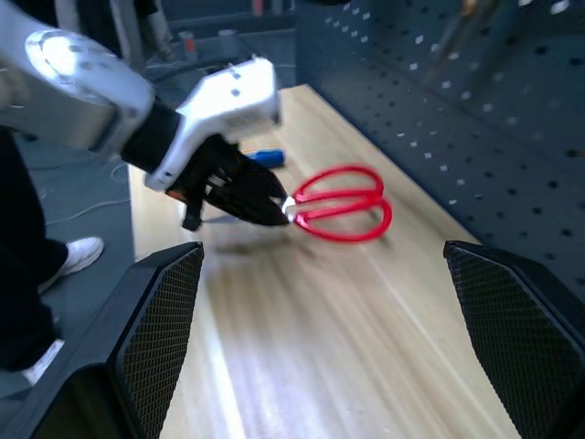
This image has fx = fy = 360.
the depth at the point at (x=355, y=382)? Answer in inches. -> 9.6 in
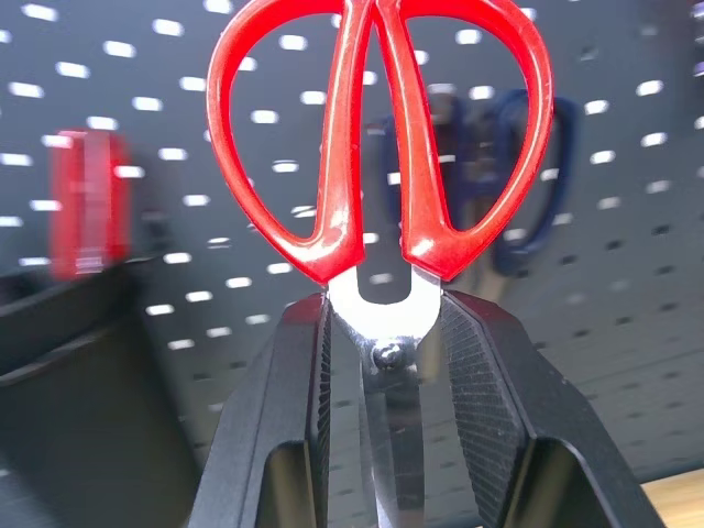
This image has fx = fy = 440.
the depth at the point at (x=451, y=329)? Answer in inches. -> 3.6 in
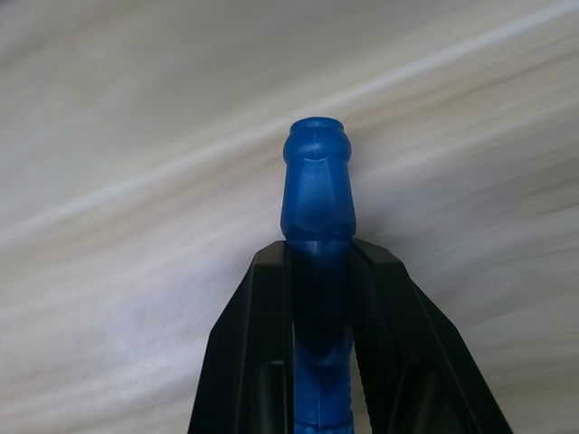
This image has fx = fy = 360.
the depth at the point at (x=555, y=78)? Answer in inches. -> 4.8 in
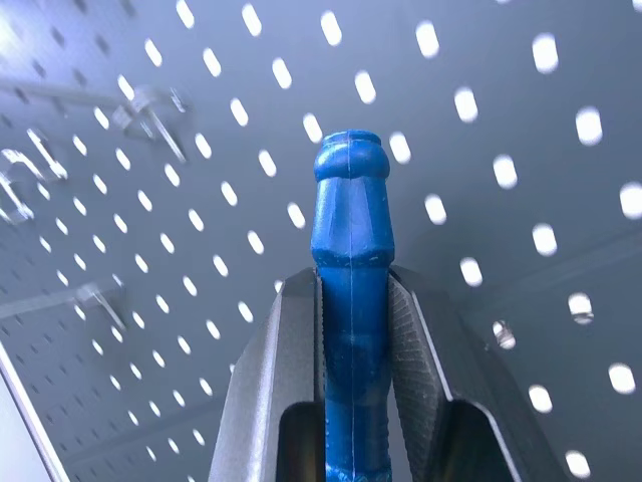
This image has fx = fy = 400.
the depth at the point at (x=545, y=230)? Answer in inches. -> 5.1 in
